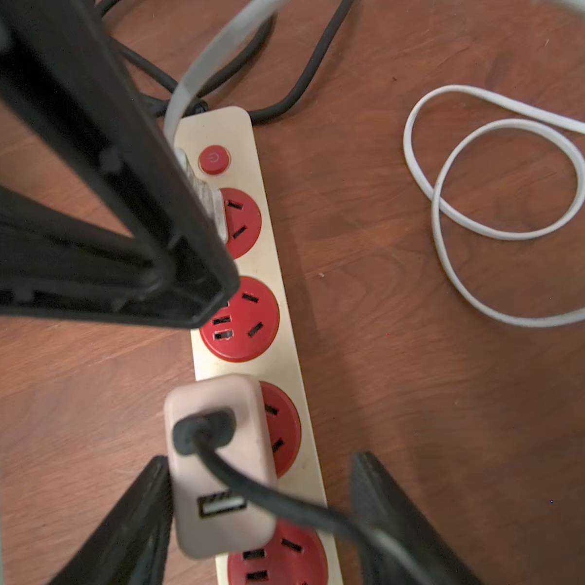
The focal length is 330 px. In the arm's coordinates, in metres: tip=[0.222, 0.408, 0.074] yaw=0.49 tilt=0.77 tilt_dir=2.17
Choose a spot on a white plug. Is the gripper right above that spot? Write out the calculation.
White plug: at (220, 525)
Where the gripper would land: (275, 456)
Offset right in the image ≈ -0.010 m
Offset up in the image ≈ -0.008 m
Image right, in the arm's axes = (cos(yaw), sin(yaw)) = (cos(0.49), sin(0.49)) = (0.882, 0.471)
Image up, in the arm's axes = (-sin(yaw), cos(yaw)) = (-0.471, 0.882)
Move = offset right * image right + offset up * image up = -0.010 * (0.882, 0.471) + (-0.008) * (-0.471, 0.882) = (-0.005, -0.012) m
Target = tip + move = (0.222, 0.408) + (-0.005, -0.012) = (0.217, 0.396) m
Distance to move = sqrt((-0.005)^2 + (-0.012)^2) = 0.013 m
Lined up (within 0.02 m)? 0.013 < 0.02, so yes
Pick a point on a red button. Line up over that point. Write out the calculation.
Red button: at (213, 159)
Where the gripper would land: (275, 456)
Offset right in the image ≈ -0.030 m
Offset up in the image ≈ 0.125 m
Image right, in the arm's axes = (cos(yaw), sin(yaw)) = (cos(0.49), sin(0.49)) = (0.882, 0.471)
Image up, in the arm's axes = (-sin(yaw), cos(yaw)) = (-0.471, 0.882)
Move = offset right * image right + offset up * image up = -0.030 * (0.882, 0.471) + 0.125 * (-0.471, 0.882) = (-0.085, 0.096) m
Target = tip + move = (0.222, 0.408) + (-0.085, 0.096) = (0.137, 0.504) m
Distance to move = sqrt((-0.085)^2 + 0.096^2) = 0.128 m
Lined up to begin with (within 0.02 m)? 0.128 >= 0.02, so no
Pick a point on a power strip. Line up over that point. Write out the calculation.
Power strip: at (223, 128)
Where the gripper would land: (275, 456)
Offset right in the image ≈ -0.026 m
Offset up in the image ≈ 0.142 m
Image right, in the arm's axes = (cos(yaw), sin(yaw)) = (cos(0.49), sin(0.49)) = (0.882, 0.471)
Image up, in the arm's axes = (-sin(yaw), cos(yaw)) = (-0.471, 0.882)
Move = offset right * image right + offset up * image up = -0.026 * (0.882, 0.471) + 0.142 * (-0.471, 0.882) = (-0.090, 0.113) m
Target = tip + move = (0.222, 0.408) + (-0.090, 0.113) = (0.132, 0.521) m
Distance to move = sqrt((-0.090)^2 + 0.113^2) = 0.144 m
Lined up to begin with (within 0.02 m)? 0.144 >= 0.02, so no
